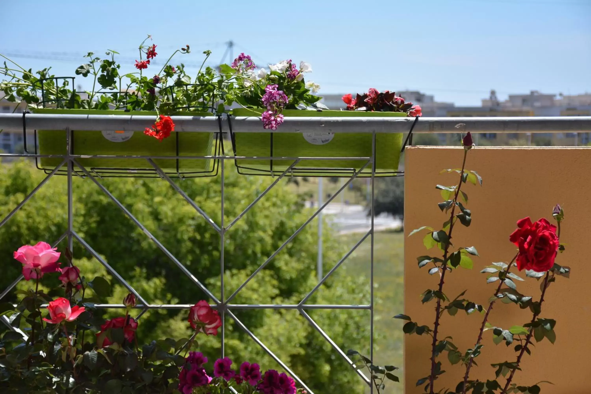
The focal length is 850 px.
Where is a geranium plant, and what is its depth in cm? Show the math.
Position in the image: (269, 88)
Endpoints: (222, 80), (327, 107)
Apparent size = sqrt((327 - 222)**2 + (107 - 80)**2) = 108 px
Actual size ~ 25.8 cm
Depth = focal length * actual size / apparent size = 850 * 25.8 / 108 = 203.1 cm
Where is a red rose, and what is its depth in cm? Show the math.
Position in the image: (535, 244)
Endpoints: (528, 217), (540, 272)
Apparent size = sqrt((540 - 528)**2 + (272 - 217)**2) = 56 px
Actual size ~ 11.9 cm
Depth = focal length * actual size / apparent size = 850 * 11.9 / 56 = 180.6 cm
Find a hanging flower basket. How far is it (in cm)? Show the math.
Position in the image: (129, 149)
Endpoints: (37, 141), (218, 152)
Apparent size = sqrt((218 - 37)**2 + (152 - 141)**2) = 181 px
Actual size ~ 43.5 cm
Depth = focal length * actual size / apparent size = 850 * 43.5 / 181 = 204.3 cm
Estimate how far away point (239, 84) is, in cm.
203.2
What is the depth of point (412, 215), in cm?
208.9
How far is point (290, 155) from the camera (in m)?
2.024
